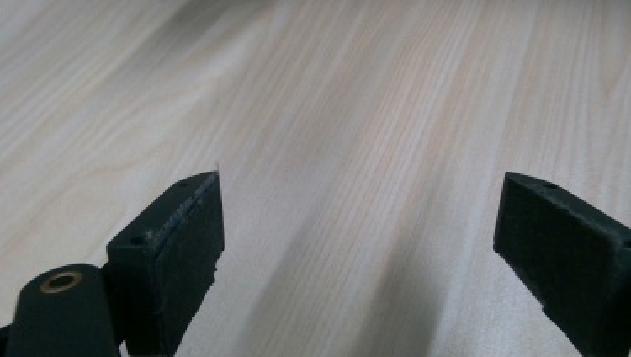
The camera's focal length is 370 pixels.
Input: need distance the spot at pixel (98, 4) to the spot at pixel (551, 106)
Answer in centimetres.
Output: 23.6 cm.
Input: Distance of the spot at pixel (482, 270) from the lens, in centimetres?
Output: 12.8 cm.
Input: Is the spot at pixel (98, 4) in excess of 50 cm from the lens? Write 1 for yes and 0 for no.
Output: 0
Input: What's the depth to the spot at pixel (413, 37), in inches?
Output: 7.1 in.
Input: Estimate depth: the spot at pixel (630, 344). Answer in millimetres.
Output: 66 mm.
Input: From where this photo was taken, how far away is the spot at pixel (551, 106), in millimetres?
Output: 160 mm.
